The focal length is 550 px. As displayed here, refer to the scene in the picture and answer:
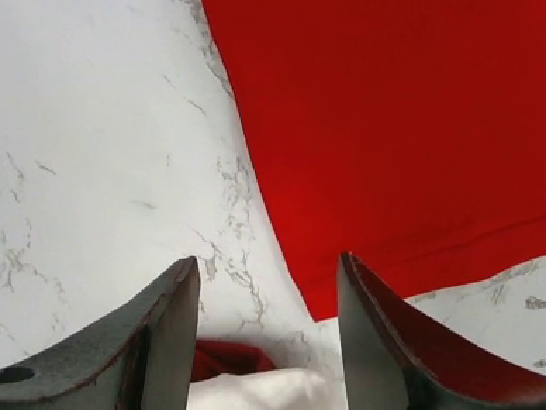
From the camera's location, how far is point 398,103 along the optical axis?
20.8 centimetres

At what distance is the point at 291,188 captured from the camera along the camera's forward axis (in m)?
0.23

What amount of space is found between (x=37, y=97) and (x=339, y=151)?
0.407ft

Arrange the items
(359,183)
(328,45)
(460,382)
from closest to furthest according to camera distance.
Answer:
1. (460,382)
2. (328,45)
3. (359,183)

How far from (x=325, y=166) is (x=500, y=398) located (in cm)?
16.4

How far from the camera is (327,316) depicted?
0.25 m

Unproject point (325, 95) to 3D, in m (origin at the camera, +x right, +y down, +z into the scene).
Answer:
(0.020, -0.042, 0.209)

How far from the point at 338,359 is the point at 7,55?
0.20 meters

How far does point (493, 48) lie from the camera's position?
197 mm

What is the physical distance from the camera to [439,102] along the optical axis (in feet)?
0.68

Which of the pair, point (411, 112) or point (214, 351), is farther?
point (214, 351)

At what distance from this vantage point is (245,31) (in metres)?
0.20

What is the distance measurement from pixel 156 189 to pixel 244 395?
9.7 cm

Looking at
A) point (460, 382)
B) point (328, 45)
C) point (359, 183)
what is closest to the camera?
point (460, 382)

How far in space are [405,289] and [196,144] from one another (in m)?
0.11

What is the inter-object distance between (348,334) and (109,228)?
0.15 meters

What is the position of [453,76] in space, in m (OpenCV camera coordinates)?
(0.067, -0.047, 0.203)

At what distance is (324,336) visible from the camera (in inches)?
10.16

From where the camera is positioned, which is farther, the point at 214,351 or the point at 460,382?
the point at 214,351

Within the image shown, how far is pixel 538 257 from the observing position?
226 mm

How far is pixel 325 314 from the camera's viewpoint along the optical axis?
0.809 ft

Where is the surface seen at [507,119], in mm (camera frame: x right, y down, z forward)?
(88, -32, 207)
